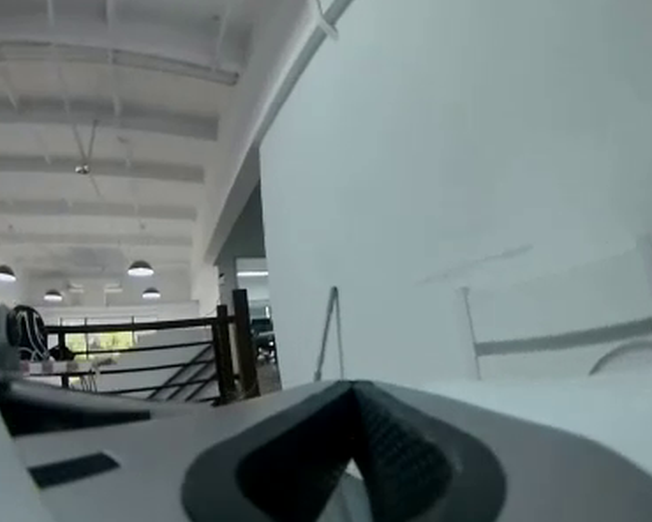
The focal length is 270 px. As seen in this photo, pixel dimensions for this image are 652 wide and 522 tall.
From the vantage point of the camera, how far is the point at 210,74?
89.04 inches

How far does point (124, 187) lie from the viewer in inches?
163.97

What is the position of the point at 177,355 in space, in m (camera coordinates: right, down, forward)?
(-1.379, 0.869, 2.283)

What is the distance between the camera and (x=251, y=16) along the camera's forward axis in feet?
6.29

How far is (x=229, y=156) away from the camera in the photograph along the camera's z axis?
8.159ft

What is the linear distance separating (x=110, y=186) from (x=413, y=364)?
548.2 centimetres

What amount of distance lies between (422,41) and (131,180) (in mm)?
5058

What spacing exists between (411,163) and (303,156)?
662 mm

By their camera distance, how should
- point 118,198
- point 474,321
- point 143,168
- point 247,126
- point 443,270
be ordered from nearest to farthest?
point 474,321, point 443,270, point 247,126, point 143,168, point 118,198

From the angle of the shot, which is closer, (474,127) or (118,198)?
(474,127)

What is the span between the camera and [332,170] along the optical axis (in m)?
0.95

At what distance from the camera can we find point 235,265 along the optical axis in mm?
4665

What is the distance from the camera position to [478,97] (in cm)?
45.5

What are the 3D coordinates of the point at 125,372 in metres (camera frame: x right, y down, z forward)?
(-1.761, 0.981, 2.010)

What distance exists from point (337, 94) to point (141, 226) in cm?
574.1

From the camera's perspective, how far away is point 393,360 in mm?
683

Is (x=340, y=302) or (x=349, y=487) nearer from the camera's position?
(x=349, y=487)

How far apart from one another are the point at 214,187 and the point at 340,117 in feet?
9.23

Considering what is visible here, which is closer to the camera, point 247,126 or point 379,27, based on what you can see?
point 379,27

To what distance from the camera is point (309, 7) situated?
1138mm

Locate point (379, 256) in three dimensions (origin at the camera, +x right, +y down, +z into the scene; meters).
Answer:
(0.150, -0.012, 0.735)

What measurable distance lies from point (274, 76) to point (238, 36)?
1.27 meters

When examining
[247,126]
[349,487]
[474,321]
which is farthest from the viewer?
[247,126]
